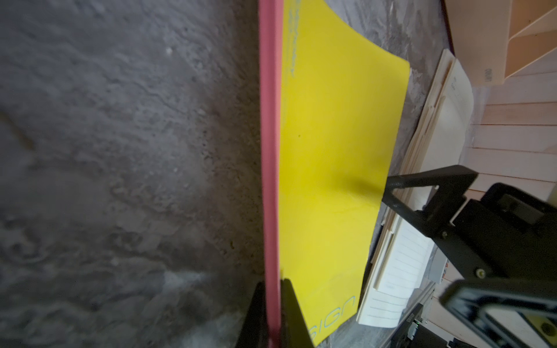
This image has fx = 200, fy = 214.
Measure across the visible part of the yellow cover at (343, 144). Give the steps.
Actual size ≈ 21.2 cm
Edges: (337, 327), (347, 25)
Apparent size = √((347 − 337)² + (327 − 25)²) = 302 px
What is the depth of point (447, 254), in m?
0.166
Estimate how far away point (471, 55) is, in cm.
22.9
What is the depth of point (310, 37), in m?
0.088
